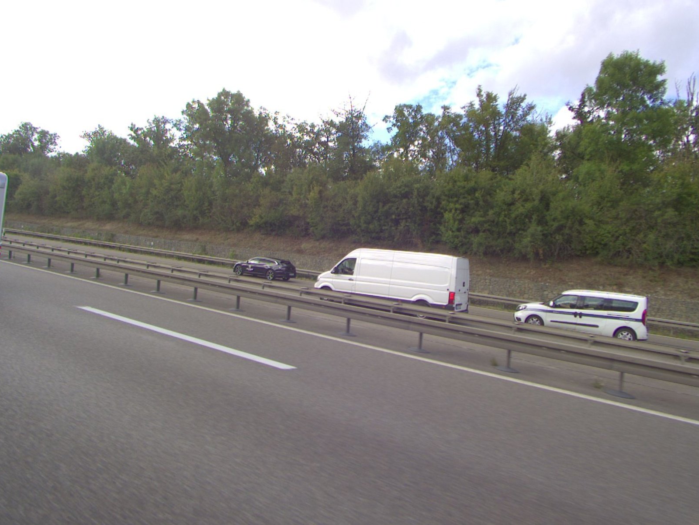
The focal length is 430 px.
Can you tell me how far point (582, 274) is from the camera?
25.1m

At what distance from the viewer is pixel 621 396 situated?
7701mm

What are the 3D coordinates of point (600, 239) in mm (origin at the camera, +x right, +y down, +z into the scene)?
(14864, -1293, 25534)

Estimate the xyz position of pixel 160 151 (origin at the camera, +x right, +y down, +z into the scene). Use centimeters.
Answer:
(-2394, -1356, 5513)

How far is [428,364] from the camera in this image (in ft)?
27.4

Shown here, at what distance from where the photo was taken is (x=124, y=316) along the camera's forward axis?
9.14 m

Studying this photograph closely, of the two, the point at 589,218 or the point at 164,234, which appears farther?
the point at 164,234

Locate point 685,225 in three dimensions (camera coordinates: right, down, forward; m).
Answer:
(18.45, -1.91, 23.72)

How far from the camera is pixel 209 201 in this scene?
148 feet

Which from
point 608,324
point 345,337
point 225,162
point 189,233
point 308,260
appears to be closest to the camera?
point 345,337

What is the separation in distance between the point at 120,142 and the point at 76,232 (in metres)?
18.3

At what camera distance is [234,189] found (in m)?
43.9

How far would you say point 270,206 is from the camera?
39146mm

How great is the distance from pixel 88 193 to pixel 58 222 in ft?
19.3

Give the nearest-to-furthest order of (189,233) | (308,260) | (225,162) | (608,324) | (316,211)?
(608,324)
(308,260)
(316,211)
(189,233)
(225,162)

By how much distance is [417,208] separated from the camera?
31.6 metres

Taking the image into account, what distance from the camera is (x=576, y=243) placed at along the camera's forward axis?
2618 cm

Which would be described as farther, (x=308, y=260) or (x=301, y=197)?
(x=301, y=197)

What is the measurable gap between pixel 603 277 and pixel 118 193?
51099 mm

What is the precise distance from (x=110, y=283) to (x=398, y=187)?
2150cm

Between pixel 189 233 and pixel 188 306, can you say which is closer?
pixel 188 306

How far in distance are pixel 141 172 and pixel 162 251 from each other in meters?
13.6

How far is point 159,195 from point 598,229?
42.4 m
